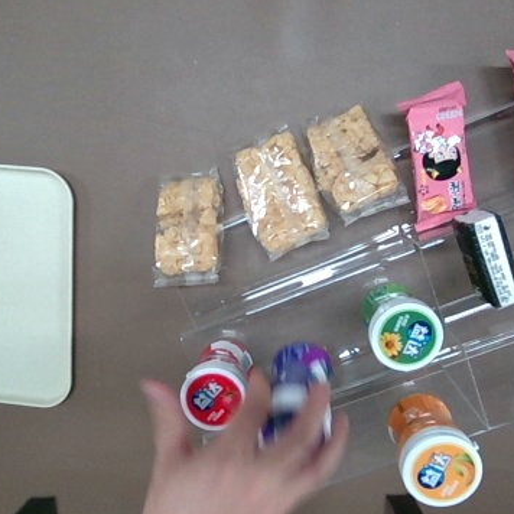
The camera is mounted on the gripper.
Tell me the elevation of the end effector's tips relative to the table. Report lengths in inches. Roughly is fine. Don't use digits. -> seventeen inches
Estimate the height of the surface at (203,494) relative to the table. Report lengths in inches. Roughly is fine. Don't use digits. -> eleven inches
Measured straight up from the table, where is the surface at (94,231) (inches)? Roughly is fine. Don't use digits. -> zero inches
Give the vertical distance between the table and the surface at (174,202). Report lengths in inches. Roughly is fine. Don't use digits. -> one inch
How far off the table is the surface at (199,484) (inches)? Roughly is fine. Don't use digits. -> eleven inches
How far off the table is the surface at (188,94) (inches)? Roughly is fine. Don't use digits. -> zero inches
